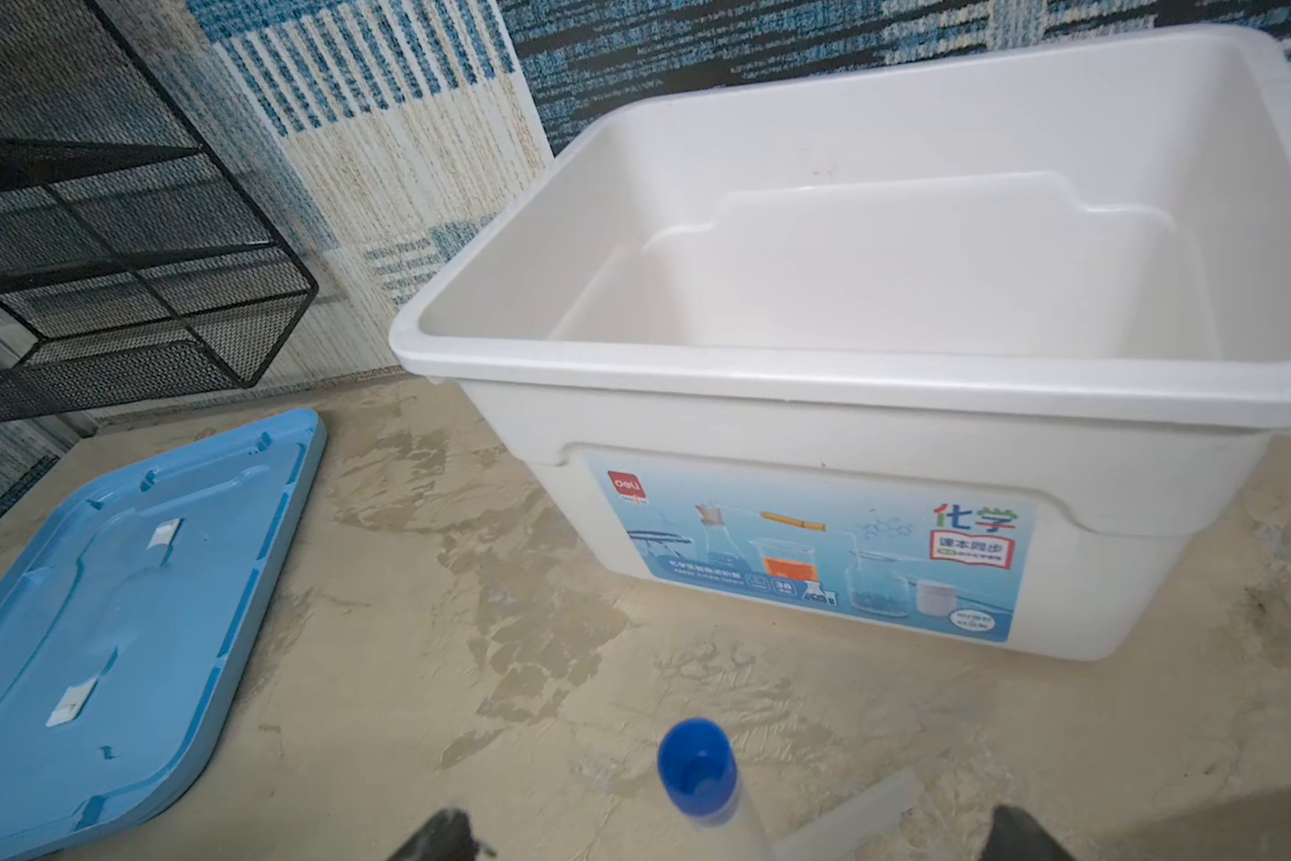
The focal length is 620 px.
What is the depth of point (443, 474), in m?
0.474
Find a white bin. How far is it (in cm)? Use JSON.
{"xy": [981, 325], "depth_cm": 37.7}
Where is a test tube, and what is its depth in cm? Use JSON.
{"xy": [699, 772], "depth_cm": 12.7}
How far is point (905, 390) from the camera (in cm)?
17.0
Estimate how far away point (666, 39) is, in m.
0.427
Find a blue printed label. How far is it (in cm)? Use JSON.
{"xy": [901, 554], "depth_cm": 25.1}
